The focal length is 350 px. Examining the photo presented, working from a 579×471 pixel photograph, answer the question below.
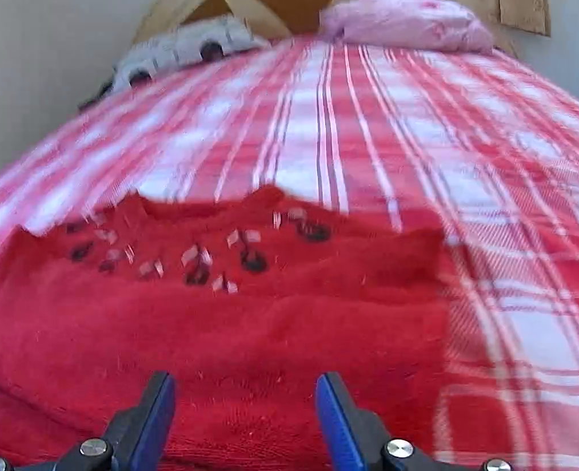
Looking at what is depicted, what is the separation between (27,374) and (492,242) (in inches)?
13.74

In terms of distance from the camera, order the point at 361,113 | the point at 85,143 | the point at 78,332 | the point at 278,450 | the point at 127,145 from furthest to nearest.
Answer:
the point at 85,143 → the point at 127,145 → the point at 361,113 → the point at 78,332 → the point at 278,450

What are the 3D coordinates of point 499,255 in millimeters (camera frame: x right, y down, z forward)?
(159, 9, 230)

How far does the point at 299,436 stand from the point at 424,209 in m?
0.214

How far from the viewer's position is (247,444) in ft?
0.411

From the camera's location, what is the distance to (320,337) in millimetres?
165

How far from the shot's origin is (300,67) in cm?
81.0

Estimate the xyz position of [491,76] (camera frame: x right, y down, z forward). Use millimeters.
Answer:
(495, -399, 687)

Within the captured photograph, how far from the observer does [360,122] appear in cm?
45.7

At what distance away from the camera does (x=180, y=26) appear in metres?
1.440

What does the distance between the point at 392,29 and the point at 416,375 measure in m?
1.106

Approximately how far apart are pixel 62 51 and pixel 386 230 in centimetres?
222.1

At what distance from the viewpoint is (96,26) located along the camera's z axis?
1.486 m

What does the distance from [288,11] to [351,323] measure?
1586mm

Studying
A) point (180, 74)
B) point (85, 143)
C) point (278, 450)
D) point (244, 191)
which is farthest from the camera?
point (180, 74)

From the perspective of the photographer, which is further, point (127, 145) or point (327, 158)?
point (127, 145)

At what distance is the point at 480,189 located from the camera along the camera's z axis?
0.300m

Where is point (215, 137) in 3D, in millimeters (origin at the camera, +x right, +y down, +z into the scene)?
(-101, -143, 484)

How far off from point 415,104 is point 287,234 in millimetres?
376

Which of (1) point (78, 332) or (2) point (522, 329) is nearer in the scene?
(2) point (522, 329)

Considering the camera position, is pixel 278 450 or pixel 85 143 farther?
pixel 85 143

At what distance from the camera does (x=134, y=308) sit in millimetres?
209

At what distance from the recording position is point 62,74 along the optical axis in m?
1.664
